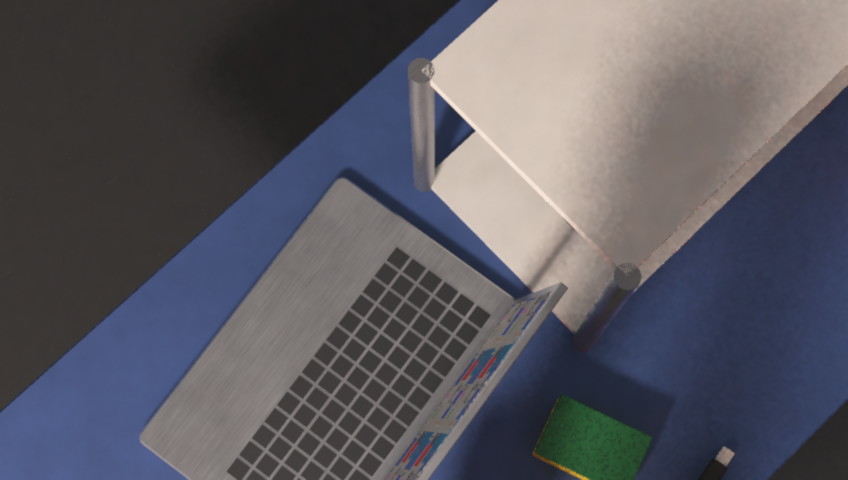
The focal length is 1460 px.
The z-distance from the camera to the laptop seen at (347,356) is 1.37 m.
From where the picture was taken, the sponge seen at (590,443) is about 1.33 m away.
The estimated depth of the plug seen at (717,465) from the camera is 1.35 m.
